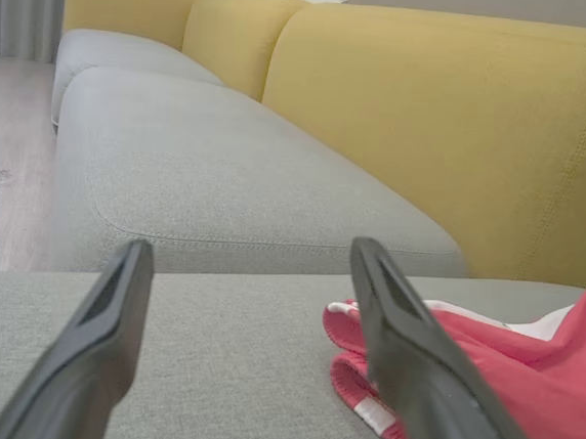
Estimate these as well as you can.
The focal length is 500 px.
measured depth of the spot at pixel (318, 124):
1.28m.
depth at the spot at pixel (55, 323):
0.29m.
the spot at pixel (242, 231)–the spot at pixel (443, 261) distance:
0.31m.
